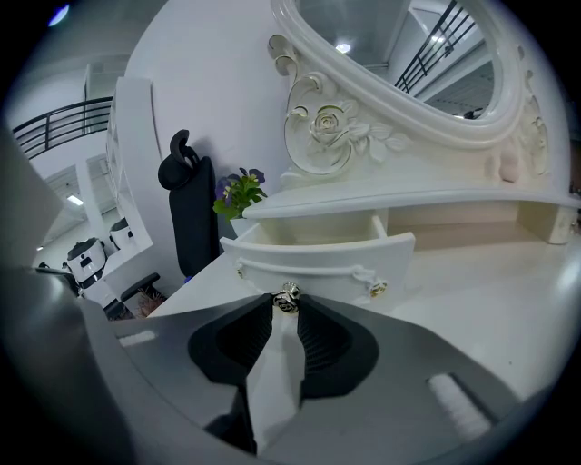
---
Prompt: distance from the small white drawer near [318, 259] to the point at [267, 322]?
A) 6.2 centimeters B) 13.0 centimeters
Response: A) 6.2 centimeters

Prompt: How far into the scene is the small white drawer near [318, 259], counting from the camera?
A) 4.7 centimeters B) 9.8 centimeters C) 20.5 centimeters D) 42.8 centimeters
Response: B) 9.8 centimeters

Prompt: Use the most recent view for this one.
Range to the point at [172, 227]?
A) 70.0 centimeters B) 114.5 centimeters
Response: A) 70.0 centimeters

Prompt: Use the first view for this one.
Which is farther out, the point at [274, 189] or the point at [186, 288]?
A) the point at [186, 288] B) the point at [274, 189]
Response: B) the point at [274, 189]

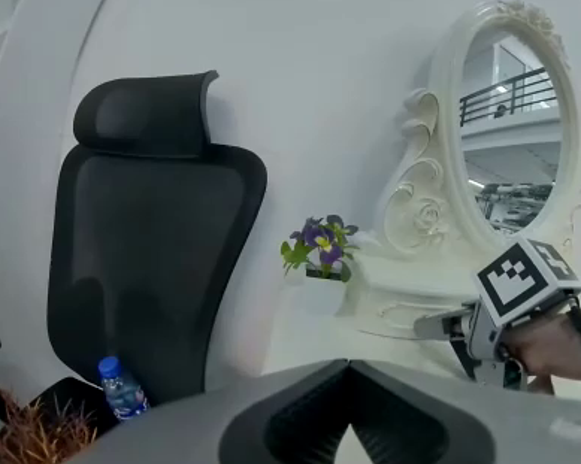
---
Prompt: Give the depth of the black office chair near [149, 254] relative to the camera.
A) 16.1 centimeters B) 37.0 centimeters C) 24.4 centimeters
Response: B) 37.0 centimeters

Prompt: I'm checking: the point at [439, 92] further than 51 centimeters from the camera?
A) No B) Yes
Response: A) No

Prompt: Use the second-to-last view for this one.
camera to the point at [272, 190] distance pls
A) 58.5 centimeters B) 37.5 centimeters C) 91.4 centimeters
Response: B) 37.5 centimeters

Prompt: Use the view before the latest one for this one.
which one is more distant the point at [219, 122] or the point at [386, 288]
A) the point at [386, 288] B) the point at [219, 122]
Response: B) the point at [219, 122]

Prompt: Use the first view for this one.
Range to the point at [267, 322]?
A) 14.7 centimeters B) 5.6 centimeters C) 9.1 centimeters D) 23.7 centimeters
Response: C) 9.1 centimeters

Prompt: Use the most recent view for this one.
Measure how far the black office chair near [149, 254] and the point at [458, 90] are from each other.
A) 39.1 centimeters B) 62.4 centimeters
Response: B) 62.4 centimeters

